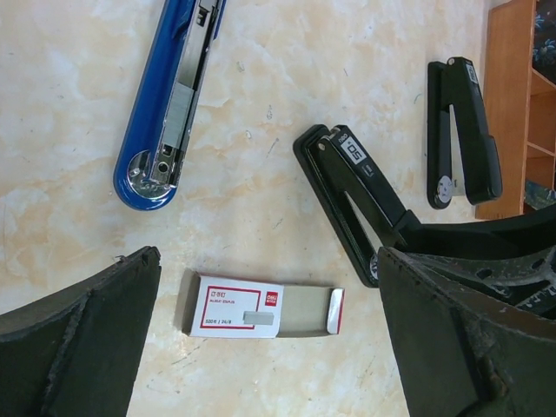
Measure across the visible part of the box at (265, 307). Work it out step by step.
Physical size ≈ 3.7 cm
Edge pixels: (263, 337), (267, 283)
Size in the image = √((267 − 263)² + (337 − 283)²) = 54 px
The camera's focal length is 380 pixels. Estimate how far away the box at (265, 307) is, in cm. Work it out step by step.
Depth = focal length × physical size / size in the image = 380 × 3.7 / 54 = 26.0 cm
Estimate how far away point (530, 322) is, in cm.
7.7
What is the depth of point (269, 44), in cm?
27.6
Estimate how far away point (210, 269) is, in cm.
25.1
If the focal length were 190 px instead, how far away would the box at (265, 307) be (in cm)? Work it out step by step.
Depth = focal length × physical size / size in the image = 190 × 3.7 / 54 = 13.0 cm
